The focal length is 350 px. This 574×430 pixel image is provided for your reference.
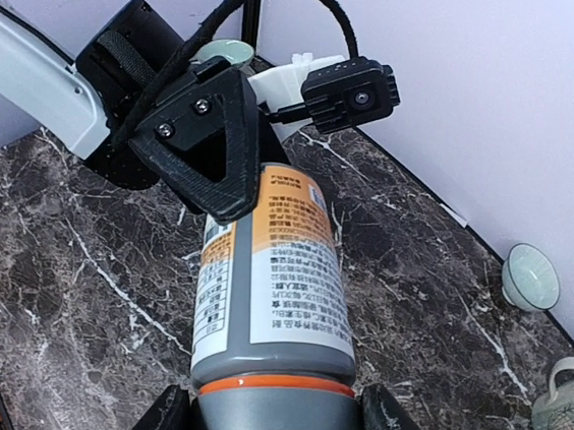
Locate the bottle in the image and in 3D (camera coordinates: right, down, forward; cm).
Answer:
(273, 266), at (-0.4, 1.6, 10.6)

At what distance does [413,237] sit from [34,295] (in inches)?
21.64

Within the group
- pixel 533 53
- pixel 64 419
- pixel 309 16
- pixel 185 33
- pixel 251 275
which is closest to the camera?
pixel 251 275

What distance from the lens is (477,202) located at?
0.54 m

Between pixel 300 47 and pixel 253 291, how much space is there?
2.380 feet

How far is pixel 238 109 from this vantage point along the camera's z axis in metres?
0.15

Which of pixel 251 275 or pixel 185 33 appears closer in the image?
pixel 251 275

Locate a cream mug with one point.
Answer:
(573, 401)

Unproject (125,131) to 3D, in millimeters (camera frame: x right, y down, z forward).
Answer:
(-80, -42, 157)

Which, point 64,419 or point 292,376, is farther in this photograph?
point 64,419

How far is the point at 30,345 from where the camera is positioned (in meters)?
0.32

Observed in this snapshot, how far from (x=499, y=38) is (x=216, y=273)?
50.2cm

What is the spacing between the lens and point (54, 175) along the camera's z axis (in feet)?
1.59

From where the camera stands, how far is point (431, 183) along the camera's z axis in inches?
23.65

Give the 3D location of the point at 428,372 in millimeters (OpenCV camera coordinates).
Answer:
(181, 197, 385)

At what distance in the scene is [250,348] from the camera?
0.284 feet

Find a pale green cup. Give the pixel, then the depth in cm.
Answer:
(530,277), 45.9 cm

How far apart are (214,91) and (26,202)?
477 mm

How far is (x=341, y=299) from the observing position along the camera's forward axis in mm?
111

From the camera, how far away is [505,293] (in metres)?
0.47
